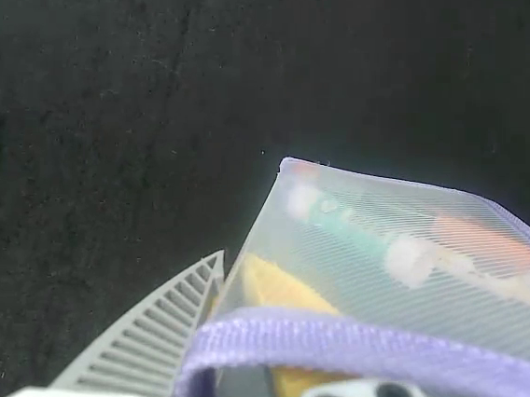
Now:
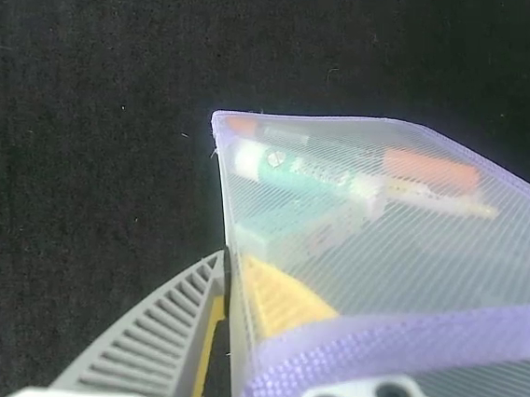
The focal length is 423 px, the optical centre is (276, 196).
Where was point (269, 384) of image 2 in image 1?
moved
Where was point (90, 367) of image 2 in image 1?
on the gripper
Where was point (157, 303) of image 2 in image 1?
on the gripper
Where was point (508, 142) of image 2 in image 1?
out of view
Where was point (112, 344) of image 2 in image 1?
on the gripper
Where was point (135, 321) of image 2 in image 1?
on the gripper
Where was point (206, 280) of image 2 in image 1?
on the gripper
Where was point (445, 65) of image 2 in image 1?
out of view
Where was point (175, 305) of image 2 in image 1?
on the gripper
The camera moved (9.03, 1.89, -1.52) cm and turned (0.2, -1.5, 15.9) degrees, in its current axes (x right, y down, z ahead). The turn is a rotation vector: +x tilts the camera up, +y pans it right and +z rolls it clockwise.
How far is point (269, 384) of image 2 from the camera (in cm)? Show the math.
In image 1: it moved, so can't triangulate
Depth by eye ~ 8.7 cm
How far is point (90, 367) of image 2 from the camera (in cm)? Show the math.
In image 1: it moves with the camera, so can't triangulate
Depth by eye ~ 8.5 cm
